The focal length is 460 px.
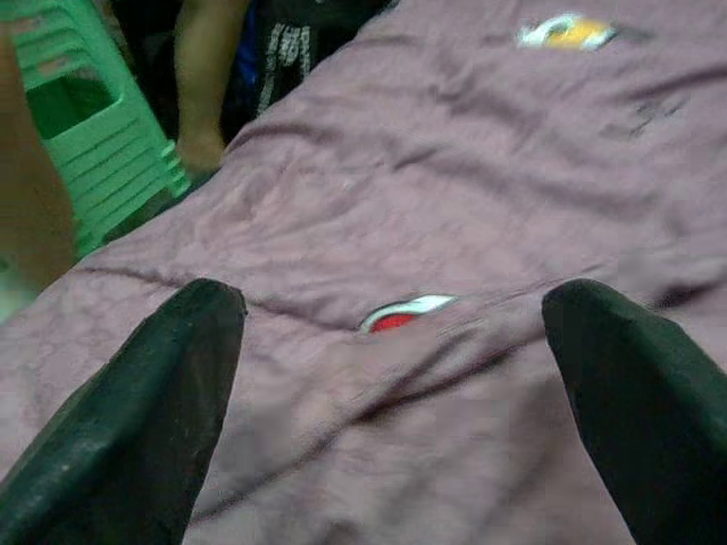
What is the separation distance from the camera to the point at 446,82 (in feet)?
1.32

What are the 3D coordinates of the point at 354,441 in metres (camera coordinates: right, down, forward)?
(-0.002, 0.046, 0.122)

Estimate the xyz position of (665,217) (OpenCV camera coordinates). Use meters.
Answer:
(0.160, -0.026, 0.246)

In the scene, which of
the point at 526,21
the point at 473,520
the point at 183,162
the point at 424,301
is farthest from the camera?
the point at 183,162

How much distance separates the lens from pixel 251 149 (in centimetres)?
35.8

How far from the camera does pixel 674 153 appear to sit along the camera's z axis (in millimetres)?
292

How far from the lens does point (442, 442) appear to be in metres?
0.12

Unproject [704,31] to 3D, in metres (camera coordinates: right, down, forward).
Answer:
(0.345, -0.239, 0.473)

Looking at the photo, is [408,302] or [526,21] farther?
[526,21]

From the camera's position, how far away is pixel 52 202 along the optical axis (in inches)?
23.59

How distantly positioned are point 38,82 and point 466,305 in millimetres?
865

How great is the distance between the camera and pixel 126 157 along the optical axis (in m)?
0.85

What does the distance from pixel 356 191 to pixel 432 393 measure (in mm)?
175

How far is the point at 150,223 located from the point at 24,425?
0.488 feet

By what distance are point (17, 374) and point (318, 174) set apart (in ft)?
0.64

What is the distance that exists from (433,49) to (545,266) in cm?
33.9

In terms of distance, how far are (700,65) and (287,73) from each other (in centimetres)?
77.5

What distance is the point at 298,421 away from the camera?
12.4 centimetres

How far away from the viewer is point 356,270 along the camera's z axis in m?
0.23

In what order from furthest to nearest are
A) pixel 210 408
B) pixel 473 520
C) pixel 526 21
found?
pixel 526 21 → pixel 473 520 → pixel 210 408

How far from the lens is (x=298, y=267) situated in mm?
235

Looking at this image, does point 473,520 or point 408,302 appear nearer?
point 473,520

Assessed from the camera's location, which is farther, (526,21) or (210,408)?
(526,21)
